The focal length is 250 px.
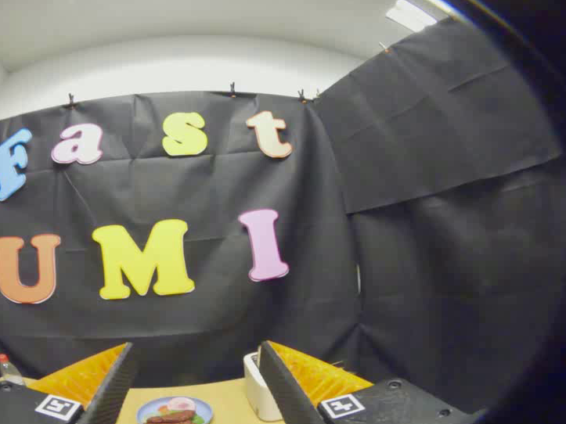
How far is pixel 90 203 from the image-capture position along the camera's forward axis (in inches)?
27.89

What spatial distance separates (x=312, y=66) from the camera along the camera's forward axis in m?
1.490

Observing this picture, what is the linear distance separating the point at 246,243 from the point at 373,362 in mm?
822

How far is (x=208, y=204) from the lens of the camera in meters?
0.922

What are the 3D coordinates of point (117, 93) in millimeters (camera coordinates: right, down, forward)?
(-739, -714, 917)

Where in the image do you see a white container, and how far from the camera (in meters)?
[261,397], 0.417 meters

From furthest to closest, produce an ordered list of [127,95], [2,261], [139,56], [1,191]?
[139,56] > [127,95] > [1,191] > [2,261]

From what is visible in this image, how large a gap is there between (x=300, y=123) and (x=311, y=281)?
0.868 metres

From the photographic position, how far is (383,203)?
940mm

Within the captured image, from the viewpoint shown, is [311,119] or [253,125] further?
[311,119]

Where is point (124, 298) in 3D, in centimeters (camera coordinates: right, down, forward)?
(-51.3, 33.3, 66.9)

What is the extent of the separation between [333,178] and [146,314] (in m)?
0.999

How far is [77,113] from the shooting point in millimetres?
772

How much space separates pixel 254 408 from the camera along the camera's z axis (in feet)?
1.486

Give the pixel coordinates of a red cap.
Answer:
[2,358]

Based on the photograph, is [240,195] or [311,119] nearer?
[240,195]

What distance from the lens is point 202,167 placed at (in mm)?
961

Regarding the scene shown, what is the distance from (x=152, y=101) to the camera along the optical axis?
959 millimetres

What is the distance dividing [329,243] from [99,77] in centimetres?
151.4
